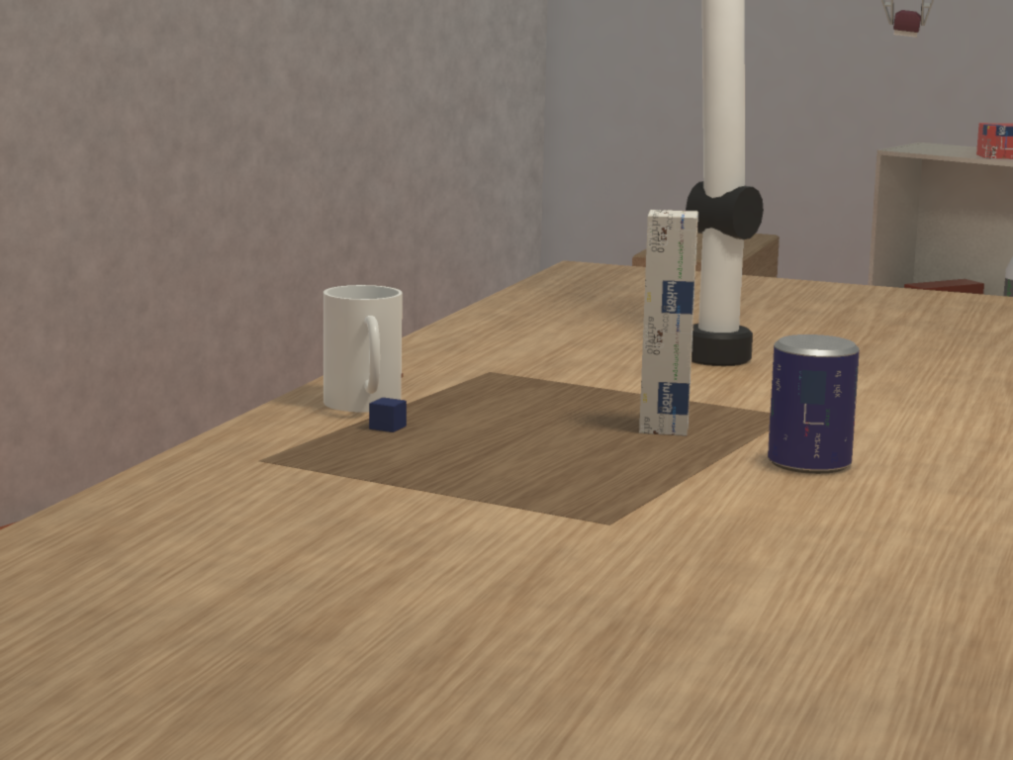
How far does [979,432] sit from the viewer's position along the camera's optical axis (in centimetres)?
177.7

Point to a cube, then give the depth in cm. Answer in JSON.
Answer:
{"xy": [387, 415], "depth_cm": 172.6}

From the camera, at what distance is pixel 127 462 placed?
4539 millimetres

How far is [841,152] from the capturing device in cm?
522.3

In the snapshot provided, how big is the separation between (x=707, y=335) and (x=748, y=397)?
0.15m

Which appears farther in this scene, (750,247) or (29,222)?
(29,222)

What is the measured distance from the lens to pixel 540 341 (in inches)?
84.11

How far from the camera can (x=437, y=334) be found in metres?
2.16

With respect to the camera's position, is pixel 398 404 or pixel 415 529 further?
pixel 398 404

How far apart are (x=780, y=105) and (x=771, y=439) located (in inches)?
149.36

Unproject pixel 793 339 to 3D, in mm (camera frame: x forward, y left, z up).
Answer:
(1640, -252, 35)

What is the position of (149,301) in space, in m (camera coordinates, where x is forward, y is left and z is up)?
(4.520, 0.862, 0.190)

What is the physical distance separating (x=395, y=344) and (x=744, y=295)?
770mm

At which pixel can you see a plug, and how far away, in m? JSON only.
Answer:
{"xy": [906, 23], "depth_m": 2.238}

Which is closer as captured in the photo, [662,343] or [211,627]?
[211,627]

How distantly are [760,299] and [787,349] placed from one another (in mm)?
819

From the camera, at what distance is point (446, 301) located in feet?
18.07

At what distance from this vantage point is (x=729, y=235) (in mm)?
2007

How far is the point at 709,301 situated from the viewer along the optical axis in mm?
2033
